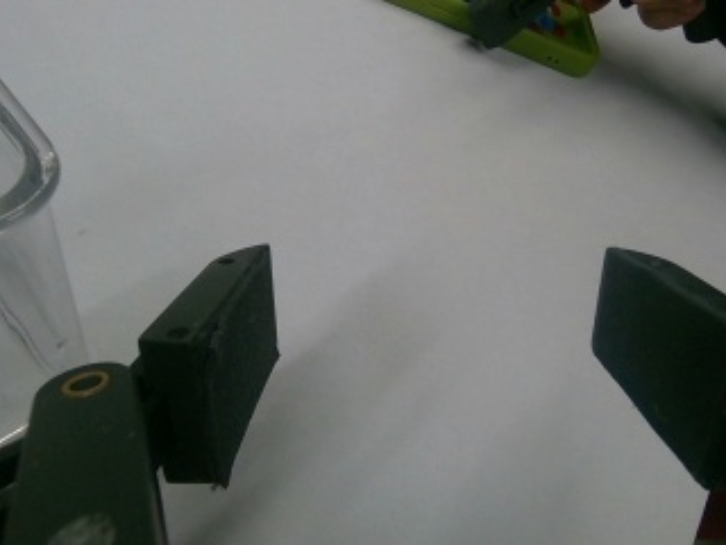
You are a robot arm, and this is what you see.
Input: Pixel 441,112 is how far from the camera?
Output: around 8.7 in
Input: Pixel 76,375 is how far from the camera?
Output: around 2.7 in
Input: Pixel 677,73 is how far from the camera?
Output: around 12.8 in
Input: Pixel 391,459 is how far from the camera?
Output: around 5.2 in
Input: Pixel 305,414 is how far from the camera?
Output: around 5.2 in
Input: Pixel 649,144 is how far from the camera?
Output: around 10.4 in
